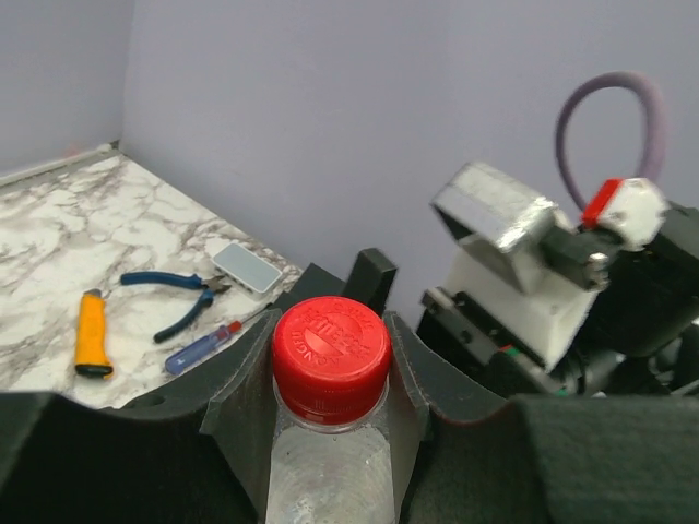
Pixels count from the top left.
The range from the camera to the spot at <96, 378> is 0.489 m.
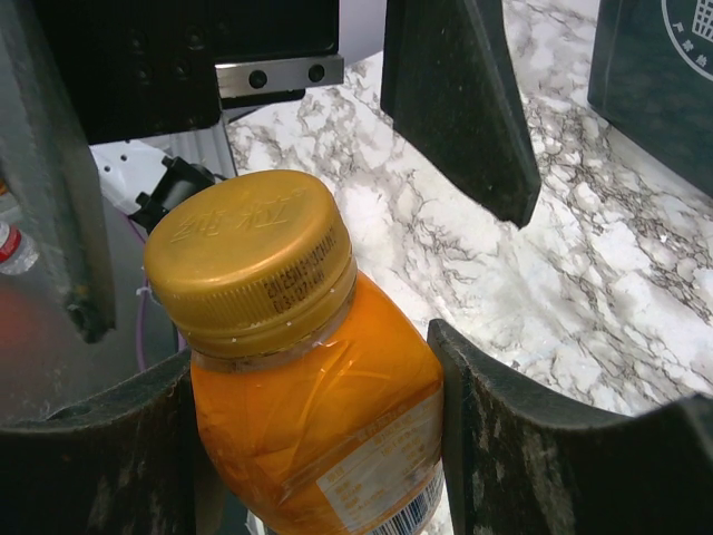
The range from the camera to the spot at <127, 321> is 0.549 m.
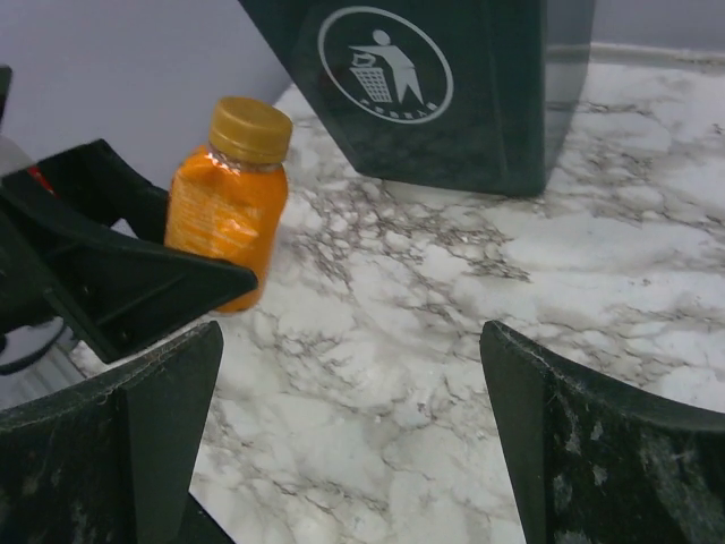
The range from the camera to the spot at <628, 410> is 0.073 m.
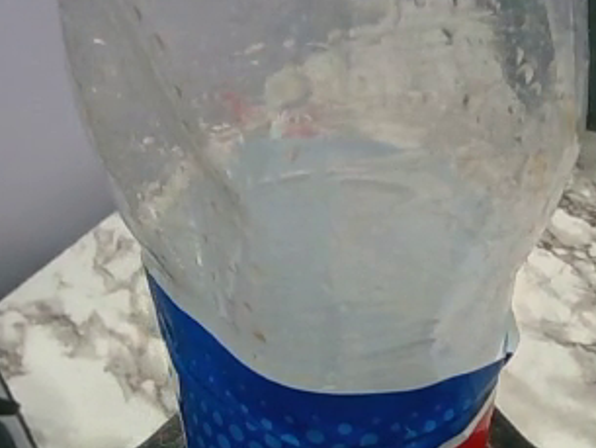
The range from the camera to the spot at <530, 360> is 0.434 m.
